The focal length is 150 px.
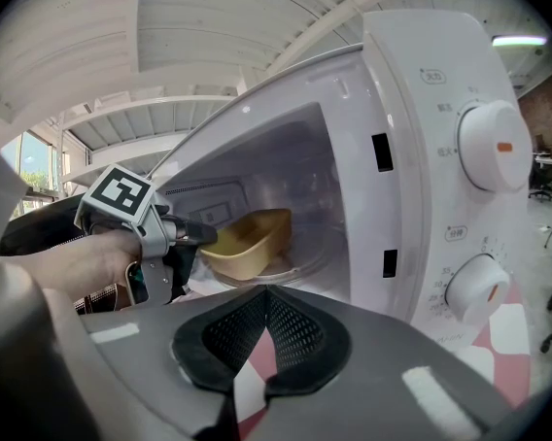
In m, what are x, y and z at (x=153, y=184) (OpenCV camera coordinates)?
(-0.146, -0.043, 0.140)

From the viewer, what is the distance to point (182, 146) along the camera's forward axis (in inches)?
5.79

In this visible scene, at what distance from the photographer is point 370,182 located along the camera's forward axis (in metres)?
0.09

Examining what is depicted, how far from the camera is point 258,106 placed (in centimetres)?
9.9

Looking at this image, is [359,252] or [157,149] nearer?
[359,252]

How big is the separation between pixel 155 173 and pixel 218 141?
6.24 inches

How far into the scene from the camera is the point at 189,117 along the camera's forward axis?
1.13 metres

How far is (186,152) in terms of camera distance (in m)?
0.15

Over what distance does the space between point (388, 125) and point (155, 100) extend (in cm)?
147.3

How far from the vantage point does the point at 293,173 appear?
0.37 meters

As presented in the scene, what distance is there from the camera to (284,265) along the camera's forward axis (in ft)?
0.72

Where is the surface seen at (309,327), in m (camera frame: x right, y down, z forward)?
(0.017, 0.053, 0.062)

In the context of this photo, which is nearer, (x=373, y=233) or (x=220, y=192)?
(x=373, y=233)

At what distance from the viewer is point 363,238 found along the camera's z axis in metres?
0.10

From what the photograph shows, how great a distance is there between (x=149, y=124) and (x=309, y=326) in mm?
1784

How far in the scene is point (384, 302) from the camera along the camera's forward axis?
99mm

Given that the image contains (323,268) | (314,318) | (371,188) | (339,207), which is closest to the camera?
(314,318)

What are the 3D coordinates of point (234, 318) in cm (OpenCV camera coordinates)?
(-2.1, 5.2, 6.8)

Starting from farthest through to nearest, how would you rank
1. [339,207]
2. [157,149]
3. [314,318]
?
[157,149]
[339,207]
[314,318]

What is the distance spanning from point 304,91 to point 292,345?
16.3cm

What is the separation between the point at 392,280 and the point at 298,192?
1.034ft

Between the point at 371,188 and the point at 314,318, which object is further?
the point at 371,188

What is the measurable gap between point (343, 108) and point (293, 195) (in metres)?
0.32
